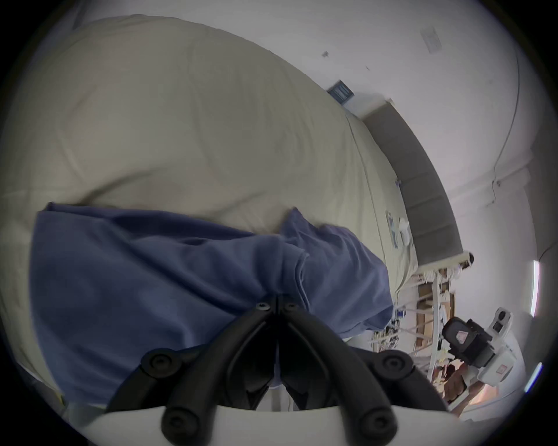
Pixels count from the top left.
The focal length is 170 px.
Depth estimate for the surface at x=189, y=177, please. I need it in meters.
0.13 meters
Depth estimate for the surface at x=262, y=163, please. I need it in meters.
0.19 meters
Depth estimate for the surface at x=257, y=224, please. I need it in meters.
0.16 meters
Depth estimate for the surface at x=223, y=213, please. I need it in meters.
0.14 meters
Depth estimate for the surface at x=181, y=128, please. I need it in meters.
0.13 meters
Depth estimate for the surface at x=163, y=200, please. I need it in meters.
0.11 meters
